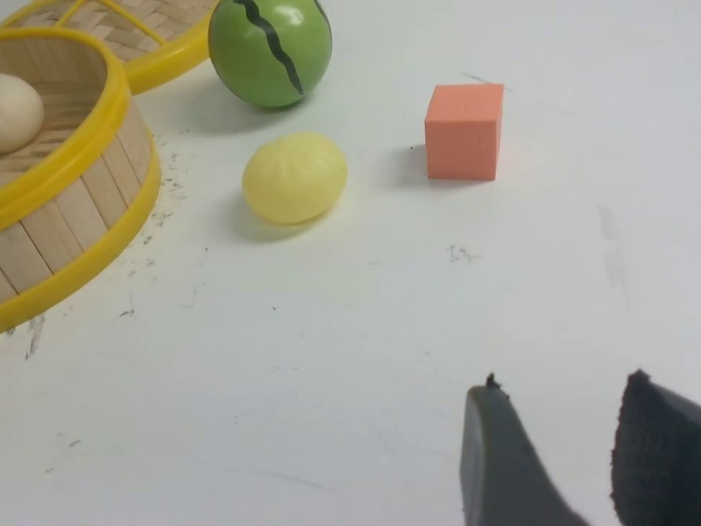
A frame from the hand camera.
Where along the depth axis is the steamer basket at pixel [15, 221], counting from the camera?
approximately 29.8 cm
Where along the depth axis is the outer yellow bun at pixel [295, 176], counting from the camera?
approximately 30.9 cm
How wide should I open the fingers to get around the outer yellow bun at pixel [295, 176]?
approximately 5.2 cm
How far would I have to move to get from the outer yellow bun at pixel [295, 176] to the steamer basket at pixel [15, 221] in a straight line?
approximately 12.8 cm
